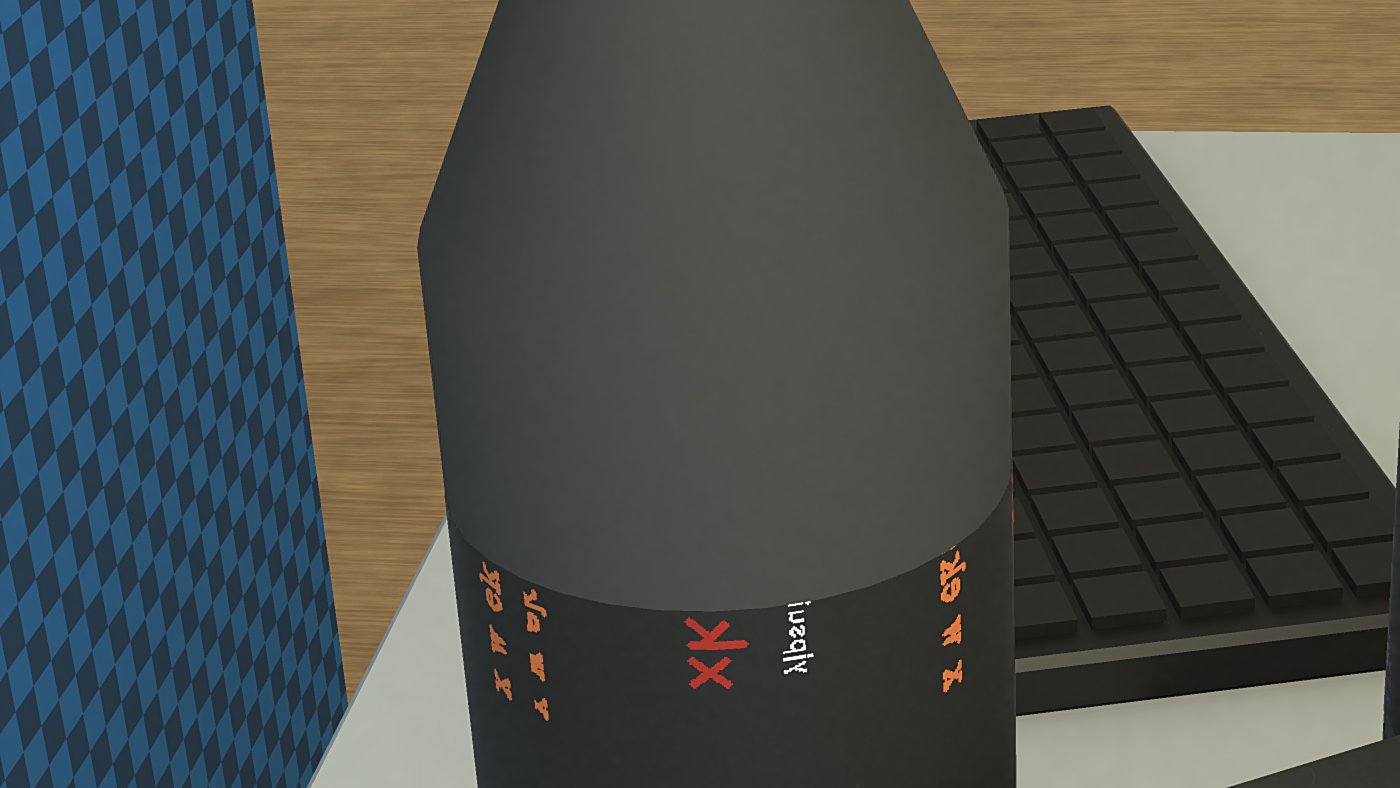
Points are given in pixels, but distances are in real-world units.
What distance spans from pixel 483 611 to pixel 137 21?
495 mm

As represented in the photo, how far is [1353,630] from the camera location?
0.596 m

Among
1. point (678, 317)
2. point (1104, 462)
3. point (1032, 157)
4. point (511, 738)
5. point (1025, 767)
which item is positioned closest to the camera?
point (678, 317)

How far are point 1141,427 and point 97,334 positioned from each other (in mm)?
305

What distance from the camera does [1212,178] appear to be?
0.844 m

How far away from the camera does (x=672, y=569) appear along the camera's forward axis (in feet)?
1.146

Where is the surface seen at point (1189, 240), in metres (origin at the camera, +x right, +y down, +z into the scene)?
(0.132, -0.041, 0.772)

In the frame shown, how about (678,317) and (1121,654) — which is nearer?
(678,317)

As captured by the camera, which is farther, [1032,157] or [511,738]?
[1032,157]

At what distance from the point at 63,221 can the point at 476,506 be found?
44.4 centimetres

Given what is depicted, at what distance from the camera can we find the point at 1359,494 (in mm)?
638

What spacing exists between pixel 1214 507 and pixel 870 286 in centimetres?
31.3

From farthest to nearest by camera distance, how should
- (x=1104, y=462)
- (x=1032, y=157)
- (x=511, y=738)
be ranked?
1. (x=1032, y=157)
2. (x=1104, y=462)
3. (x=511, y=738)

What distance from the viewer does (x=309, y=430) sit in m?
0.994

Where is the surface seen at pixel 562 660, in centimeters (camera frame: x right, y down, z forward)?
(-1.7, 3.4, 36.2)

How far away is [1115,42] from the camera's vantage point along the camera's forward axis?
326.0 cm

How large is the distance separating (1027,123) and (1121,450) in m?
0.206

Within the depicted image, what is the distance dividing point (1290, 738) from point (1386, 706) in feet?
0.244

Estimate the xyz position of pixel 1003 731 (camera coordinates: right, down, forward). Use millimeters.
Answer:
(41, 46, 387)

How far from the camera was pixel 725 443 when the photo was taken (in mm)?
341

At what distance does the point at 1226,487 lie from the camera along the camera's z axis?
25.32 inches

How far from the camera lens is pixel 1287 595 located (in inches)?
23.67
